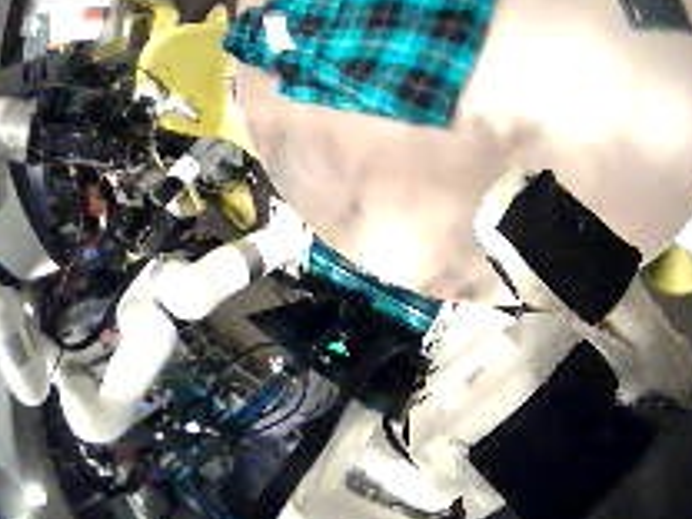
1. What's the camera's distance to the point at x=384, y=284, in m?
0.537 metres.
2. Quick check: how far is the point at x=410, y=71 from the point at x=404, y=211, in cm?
19.8 centimetres.
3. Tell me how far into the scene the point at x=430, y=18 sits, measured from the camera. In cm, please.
19.0 centimetres.
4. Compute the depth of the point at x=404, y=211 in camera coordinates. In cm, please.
37.0 centimetres.
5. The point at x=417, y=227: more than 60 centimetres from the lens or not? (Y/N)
N.
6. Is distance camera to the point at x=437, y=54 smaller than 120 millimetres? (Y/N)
N.
